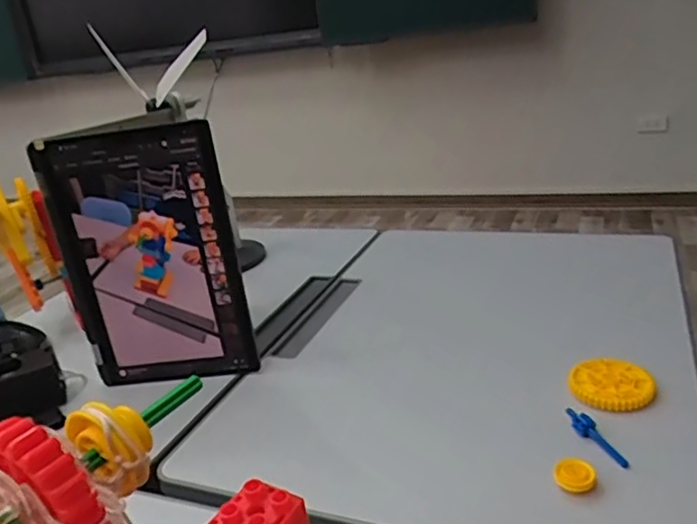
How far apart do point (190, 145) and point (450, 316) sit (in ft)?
1.884

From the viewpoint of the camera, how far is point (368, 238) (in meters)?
1.111

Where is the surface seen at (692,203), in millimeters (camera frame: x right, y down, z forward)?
(1139, -193, 2025)

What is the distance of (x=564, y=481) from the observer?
19.57 inches

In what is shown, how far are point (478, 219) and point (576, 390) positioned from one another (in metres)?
2.199

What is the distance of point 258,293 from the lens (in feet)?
3.629

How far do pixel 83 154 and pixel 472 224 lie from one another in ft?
7.580

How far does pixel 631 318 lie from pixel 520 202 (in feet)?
5.706

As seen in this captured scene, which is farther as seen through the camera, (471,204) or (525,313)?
(471,204)

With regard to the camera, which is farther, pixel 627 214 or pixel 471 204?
pixel 471 204

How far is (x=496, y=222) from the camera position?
8.915 ft

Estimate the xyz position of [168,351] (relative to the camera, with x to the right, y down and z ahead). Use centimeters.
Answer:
(-21.7, 10.8, 73.6)

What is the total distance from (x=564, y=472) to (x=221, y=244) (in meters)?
0.416

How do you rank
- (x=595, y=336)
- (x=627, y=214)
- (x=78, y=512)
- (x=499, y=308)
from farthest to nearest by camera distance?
(x=627, y=214)
(x=499, y=308)
(x=595, y=336)
(x=78, y=512)

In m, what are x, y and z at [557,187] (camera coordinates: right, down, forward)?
(0.835, -0.298, 2.440)

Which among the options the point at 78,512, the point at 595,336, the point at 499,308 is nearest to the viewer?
the point at 78,512

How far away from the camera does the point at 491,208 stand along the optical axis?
104.68 inches

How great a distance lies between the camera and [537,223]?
8.479 feet

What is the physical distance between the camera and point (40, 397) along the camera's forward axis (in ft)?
2.346

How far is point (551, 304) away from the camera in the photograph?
3.140 feet

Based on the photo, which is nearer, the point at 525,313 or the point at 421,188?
the point at 525,313

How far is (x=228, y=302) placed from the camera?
708 mm

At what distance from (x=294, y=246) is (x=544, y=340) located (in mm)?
469
